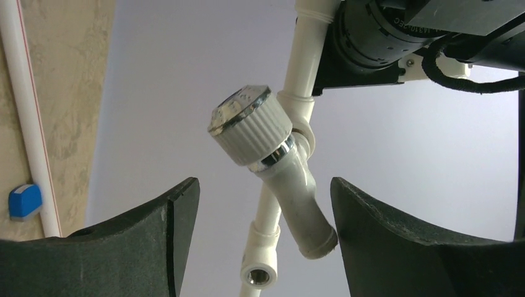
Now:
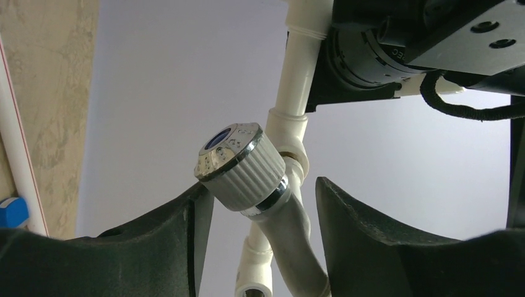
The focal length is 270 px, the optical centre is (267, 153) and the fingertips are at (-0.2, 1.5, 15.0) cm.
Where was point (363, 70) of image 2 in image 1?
[367, 44]
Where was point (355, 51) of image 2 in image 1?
[359, 25]
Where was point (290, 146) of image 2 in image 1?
[297, 123]
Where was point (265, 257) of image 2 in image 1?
[270, 240]
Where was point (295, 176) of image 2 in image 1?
[302, 148]
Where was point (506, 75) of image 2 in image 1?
[502, 45]
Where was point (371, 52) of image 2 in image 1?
[375, 23]
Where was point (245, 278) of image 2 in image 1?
[250, 259]
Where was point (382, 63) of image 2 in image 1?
[385, 34]
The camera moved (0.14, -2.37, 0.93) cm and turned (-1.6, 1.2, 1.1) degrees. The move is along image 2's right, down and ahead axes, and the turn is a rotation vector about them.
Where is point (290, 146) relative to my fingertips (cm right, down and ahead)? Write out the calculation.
Same point in image 1: (297, 123)
Lens distortion: small
With the camera's turn undone = (297, 123) rotated by (1.6, -1.2, -1.1) degrees = (291, 115)
Shift in y = 115 − 146 = -31 px
Pixels from centre = 115 − 153 = -38 px
Depth = (focal length × move down − pixels from centre × move ahead) ÷ shift = (270 × (-2.37) − (-38) × 0.93) ÷ (-31) = (-639.9 − (-35.34)) ÷ (-31) = -604.56 ÷ (-31) = 19.5 cm
Right of the camera = (x − centre x) × depth ÷ focal length = (290 − 267) × 19.5 ÷ 270 = 1.7 cm
Down from the camera = (y − centre y) × depth ÷ focal length = (146 − 153) × 19.5 ÷ 270 = -0.5 cm
From the fingertips = (right, down, depth) − fingertips = (1.7, -0.5, 19.5) − (-0.2, 1.5, 15.0) = (1.9, -2.0, 4.5) cm
Would closing now pinch that exact spot? no
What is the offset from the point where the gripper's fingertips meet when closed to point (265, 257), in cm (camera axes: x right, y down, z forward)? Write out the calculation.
Same point in image 1: (270, 240)
Lens distortion: small
With the camera's turn undone = (270, 240) rotated by (1.6, -1.2, -1.1) degrees = (266, 232)
Shift in y = 232 − 257 = -25 px
Pixels from centre = 232 − 153 = 79 px
Depth = (focal length × move down − pixels from centre × move ahead) ÷ shift = (270 × (-2.37) − 79 × 0.93) ÷ (-25) = (-639.9 − 73.47) ÷ (-25) = -713.37 ÷ (-25) = 28.5 cm
Right of the camera = (x − centre x) × depth ÷ focal length = (265 − 267) × 28.5 ÷ 270 = -0.2 cm
Down from the camera = (y − centre y) × depth ÷ focal length = (257 − 153) × 28.5 ÷ 270 = 11.0 cm
From the fingertips = (right, down, depth) − fingertips = (-0.2, 11.0, 28.5) − (-0.2, 1.5, 15.0) = (0.0, 9.5, 13.5) cm
Would closing now pinch that exact spot? no
